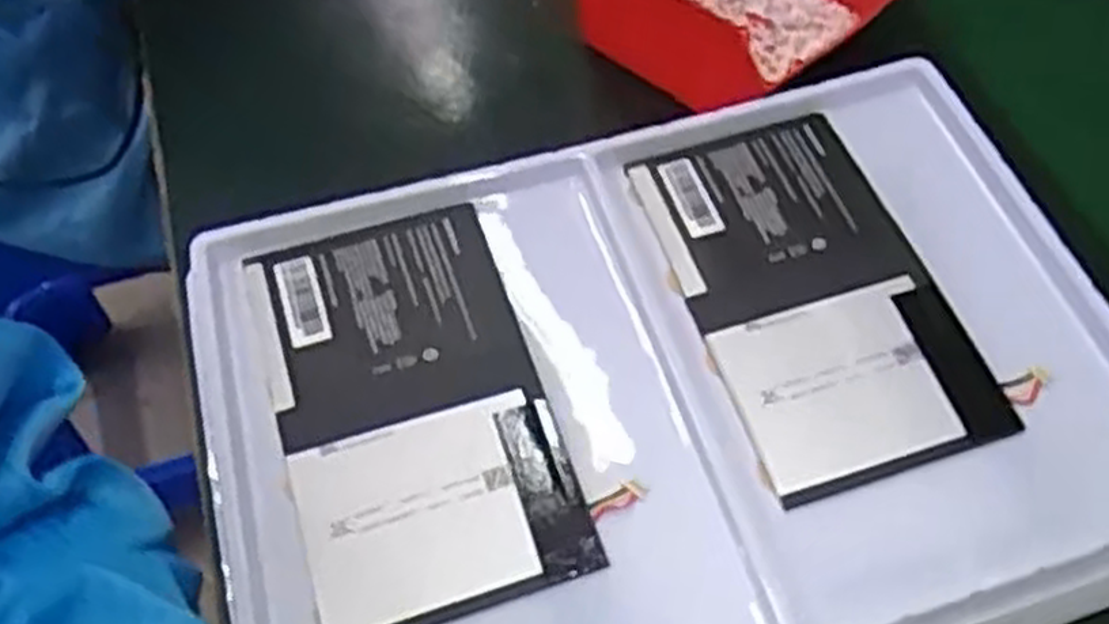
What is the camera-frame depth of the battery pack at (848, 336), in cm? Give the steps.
Edges: (746, 131), (904, 471)
True size across the line of sight ≈ 14.6 cm
Size in the image = sqrt((904 - 746)^2 + (471 - 131)^2) = 375 px
Focal length ≈ 1030 px
Distance = focal length * true size / size in the image = 1030 * 14.6 / 375 = 40.1 cm
